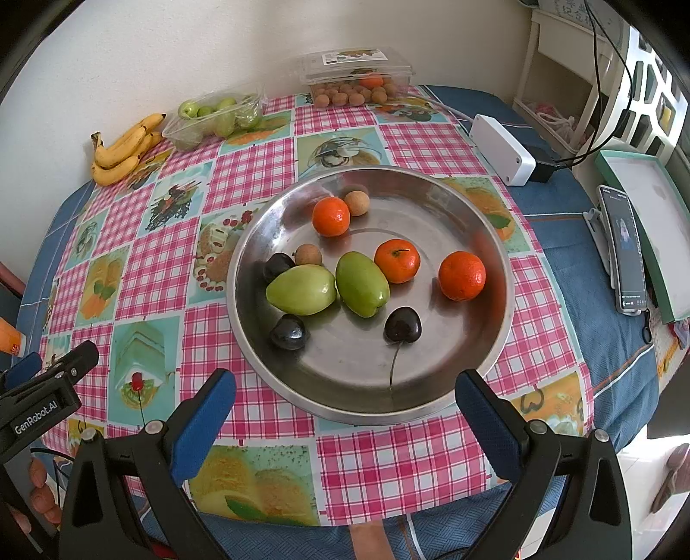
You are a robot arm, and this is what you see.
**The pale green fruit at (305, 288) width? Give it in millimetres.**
The true width of the pale green fruit at (305, 288) is 53 mm.

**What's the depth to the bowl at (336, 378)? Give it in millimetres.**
The distance from the camera to the bowl at (336, 378) is 193 mm.

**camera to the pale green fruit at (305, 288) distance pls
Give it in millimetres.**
From the viewpoint of this photo, the pale green fruit at (305, 288) is 193 mm away.

